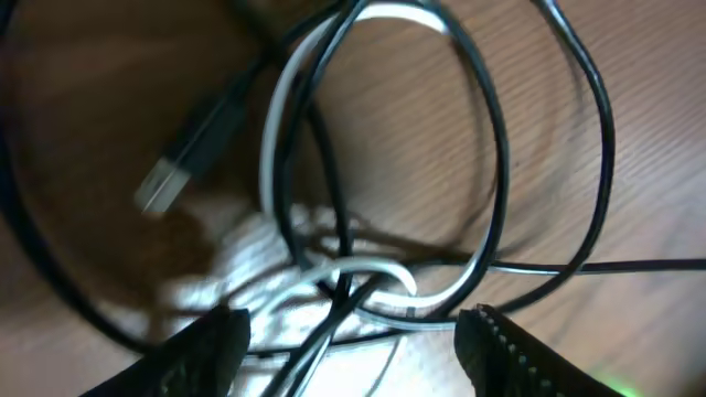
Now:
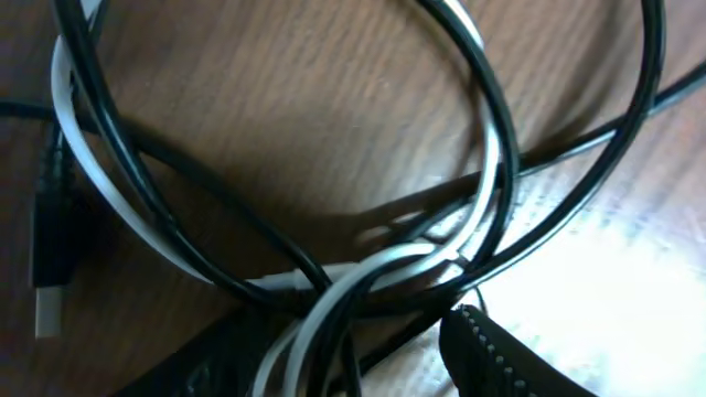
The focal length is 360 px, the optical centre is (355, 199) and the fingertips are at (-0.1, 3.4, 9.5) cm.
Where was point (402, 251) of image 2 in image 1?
[399, 273]
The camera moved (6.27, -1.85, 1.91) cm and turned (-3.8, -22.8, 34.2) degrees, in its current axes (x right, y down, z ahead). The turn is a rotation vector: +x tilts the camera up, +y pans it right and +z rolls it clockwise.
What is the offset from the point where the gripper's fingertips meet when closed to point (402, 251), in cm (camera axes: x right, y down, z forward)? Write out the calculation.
Match in image 1: (399, 273)
Lens distortion: small
Without the rotation = (399, 273) rotated by (3.8, 22.8, -34.2) degrees = (585, 170)
Parallax in x = 585 - 402 = 183 px
Pixels from centre = 585 - 355 = 230 px
Depth = (focal length · move right - pixels from centre · move ahead) / parallax = (360 · 6.27 - 230 · 1.91) / 183 = (2257.2 - 439.3) / 183 = 1817.9 / 183 = 9.9 cm
Right of the camera = (x - centre x) · depth / focal length = (402 - 355) · 9.9 / 360 = 1.3 cm
Down from the camera = (y - centre y) · depth / focal length = (251 - 199) · 9.9 / 360 = 1.4 cm
From the fingertips = (right, down, depth) - fingertips = (1.3, 1.4, 9.9) - (-0.1, 3.4, 9.5) = (1.4, -2.0, 0.4) cm
Would the fingertips close on that exact spot? maybe
